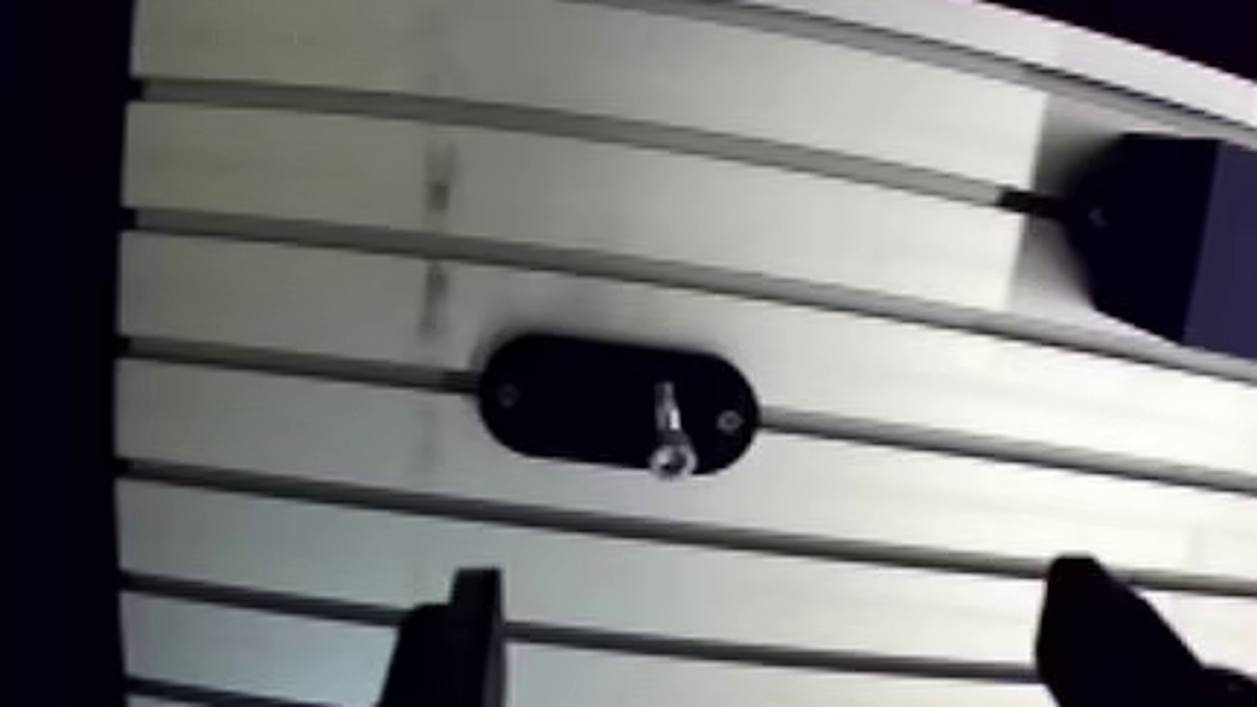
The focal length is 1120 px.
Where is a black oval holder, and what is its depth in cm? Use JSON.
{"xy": [571, 397], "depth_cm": 40.8}
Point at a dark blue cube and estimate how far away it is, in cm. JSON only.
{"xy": [1217, 251], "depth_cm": 33.8}
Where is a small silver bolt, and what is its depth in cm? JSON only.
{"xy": [667, 437], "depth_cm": 37.7}
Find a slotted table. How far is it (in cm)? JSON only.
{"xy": [347, 533], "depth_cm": 43.6}
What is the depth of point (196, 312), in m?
0.407
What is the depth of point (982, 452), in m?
0.438
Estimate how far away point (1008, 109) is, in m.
0.391
